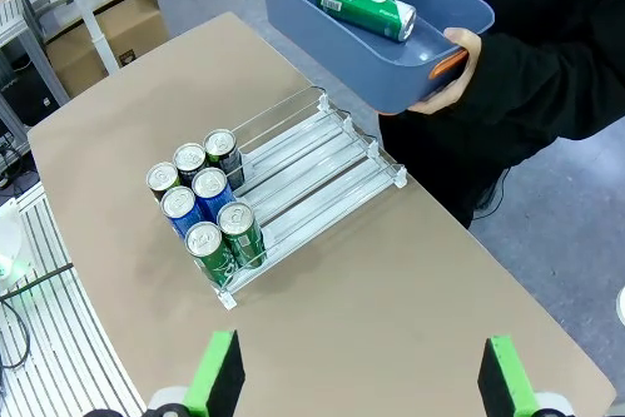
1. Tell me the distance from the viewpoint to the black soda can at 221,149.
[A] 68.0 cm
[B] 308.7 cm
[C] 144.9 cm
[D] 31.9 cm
[A] 68.0 cm
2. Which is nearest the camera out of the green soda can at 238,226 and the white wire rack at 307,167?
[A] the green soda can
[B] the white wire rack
[A] the green soda can
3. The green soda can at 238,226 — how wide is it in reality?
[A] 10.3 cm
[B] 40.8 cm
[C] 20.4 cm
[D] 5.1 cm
[D] 5.1 cm
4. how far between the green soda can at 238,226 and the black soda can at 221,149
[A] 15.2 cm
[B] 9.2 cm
[A] 15.2 cm
